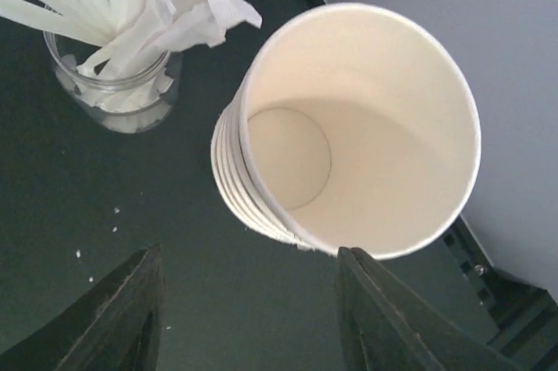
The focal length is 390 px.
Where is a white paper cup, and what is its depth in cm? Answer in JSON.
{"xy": [346, 140], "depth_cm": 21.9}
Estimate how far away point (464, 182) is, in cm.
13.6
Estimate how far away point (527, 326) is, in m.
0.34
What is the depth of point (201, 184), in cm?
31.2
